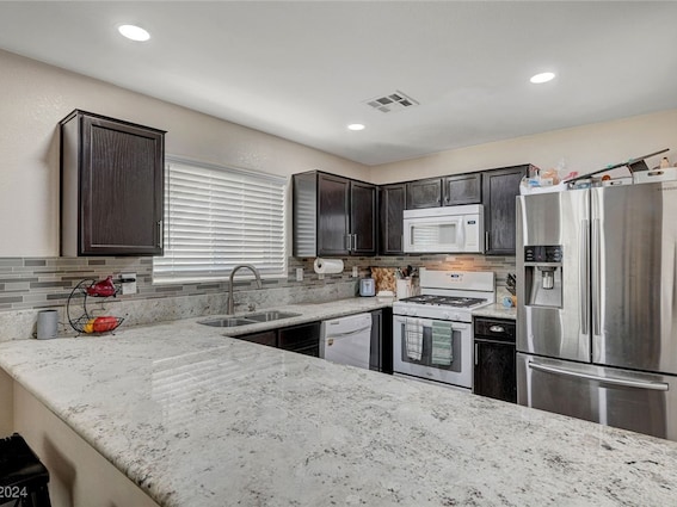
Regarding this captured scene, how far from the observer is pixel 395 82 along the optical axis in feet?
8.18

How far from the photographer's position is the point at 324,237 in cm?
371

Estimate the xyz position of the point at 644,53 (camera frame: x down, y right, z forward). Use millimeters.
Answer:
(-1110, 1692, 2094)

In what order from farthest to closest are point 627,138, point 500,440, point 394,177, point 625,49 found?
point 394,177 > point 627,138 > point 625,49 > point 500,440

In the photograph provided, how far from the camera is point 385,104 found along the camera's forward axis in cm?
285

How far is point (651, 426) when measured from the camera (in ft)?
7.43

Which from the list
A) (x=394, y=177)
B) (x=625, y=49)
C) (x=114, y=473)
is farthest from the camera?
(x=394, y=177)

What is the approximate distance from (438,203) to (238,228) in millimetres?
2004

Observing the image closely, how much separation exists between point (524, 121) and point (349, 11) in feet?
6.78

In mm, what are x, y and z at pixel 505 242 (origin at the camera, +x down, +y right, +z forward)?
(-98, 1516, 3442)

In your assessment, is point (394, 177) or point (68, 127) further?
point (394, 177)

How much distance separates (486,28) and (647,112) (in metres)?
1.98

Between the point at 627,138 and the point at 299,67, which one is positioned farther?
the point at 627,138

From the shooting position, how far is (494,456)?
86 centimetres

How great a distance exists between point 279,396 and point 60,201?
6.46ft

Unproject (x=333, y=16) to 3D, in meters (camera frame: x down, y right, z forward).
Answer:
(-1.12, -0.02, 1.80)

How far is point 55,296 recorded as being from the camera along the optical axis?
2.26 meters

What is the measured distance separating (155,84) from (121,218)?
93cm

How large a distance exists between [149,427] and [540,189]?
2.88m

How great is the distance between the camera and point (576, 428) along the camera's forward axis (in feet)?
3.29

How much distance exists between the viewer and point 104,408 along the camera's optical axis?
117 centimetres

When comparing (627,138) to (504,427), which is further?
(627,138)

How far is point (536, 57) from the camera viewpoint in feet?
7.06
